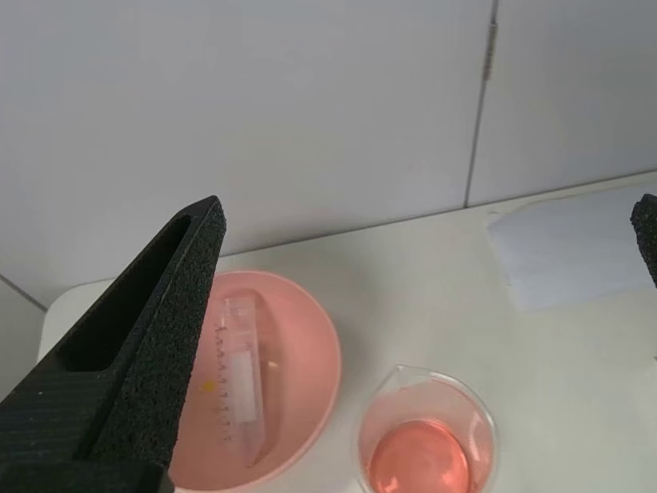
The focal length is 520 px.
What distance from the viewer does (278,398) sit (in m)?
0.408

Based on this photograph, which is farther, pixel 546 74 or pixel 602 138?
pixel 602 138

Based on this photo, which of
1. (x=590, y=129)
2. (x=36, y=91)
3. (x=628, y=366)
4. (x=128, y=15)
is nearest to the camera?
(x=128, y=15)

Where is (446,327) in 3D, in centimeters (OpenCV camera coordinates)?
(10.0, 6.8, 42.5)

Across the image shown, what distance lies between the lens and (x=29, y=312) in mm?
512

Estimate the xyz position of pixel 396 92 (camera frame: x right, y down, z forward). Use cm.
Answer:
(4.8, -10.8, 35.5)

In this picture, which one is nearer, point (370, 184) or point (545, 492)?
point (545, 492)

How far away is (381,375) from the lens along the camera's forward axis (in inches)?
16.27

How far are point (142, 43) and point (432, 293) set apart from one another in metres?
0.288

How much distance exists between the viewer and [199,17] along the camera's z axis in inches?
11.42

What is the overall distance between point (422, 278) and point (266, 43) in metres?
0.239

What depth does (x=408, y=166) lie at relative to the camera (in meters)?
0.423

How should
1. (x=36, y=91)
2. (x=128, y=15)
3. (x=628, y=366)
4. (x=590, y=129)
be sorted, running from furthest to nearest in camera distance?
(x=590, y=129), (x=628, y=366), (x=36, y=91), (x=128, y=15)

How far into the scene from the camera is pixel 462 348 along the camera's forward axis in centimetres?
41.4

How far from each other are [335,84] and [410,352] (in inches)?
8.60

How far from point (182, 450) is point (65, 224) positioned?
191 mm

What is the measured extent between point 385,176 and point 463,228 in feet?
0.324

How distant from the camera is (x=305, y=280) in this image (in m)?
0.468

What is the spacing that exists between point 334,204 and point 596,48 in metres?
0.238

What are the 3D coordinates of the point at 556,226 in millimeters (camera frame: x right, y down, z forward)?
(209, -19, 451)

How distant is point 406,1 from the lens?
0.296m

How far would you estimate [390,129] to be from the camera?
383mm
